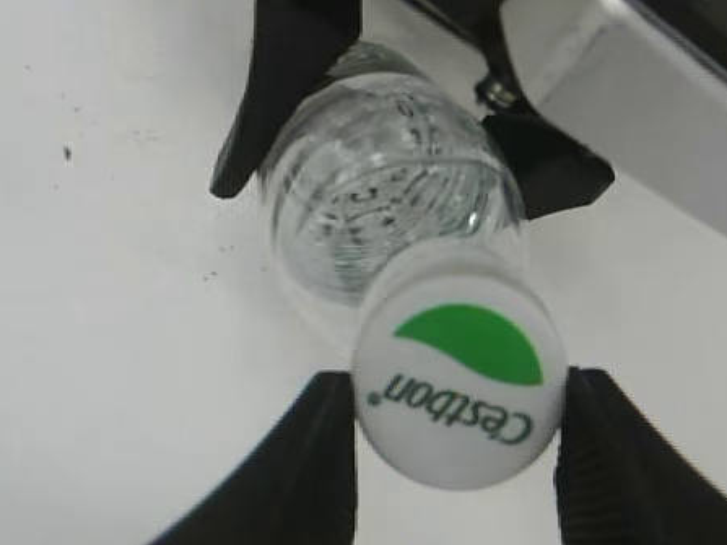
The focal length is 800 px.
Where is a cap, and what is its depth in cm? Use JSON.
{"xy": [457, 376], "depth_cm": 11.2}
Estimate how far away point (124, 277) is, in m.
0.28
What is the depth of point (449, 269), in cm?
11.7
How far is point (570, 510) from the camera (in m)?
0.11
